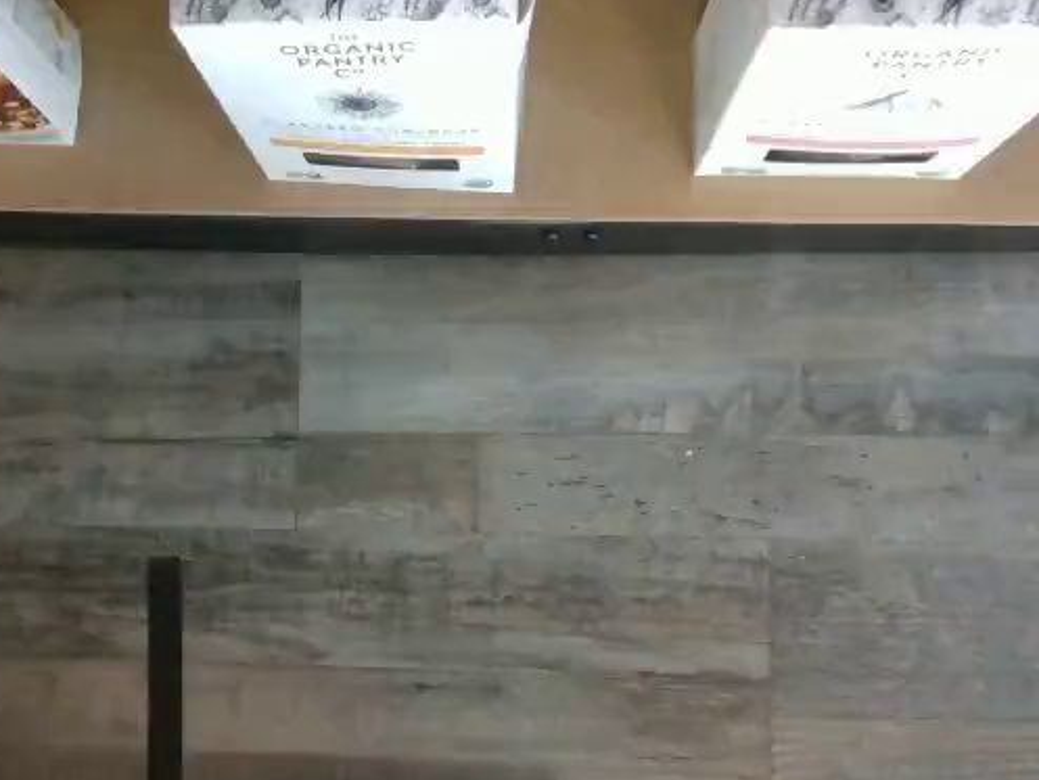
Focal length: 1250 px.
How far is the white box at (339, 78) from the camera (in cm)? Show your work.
Real span ≈ 12.1 cm
Endpoints: (203, 78), (525, 78)
Span in the image = 525 - 203 = 322 px
Depth = focal length × real span / span in the image = 1250 × 12.1 / 322 = 47.0 cm
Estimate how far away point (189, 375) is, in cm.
68.7
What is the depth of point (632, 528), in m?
0.658
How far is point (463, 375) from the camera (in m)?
0.673
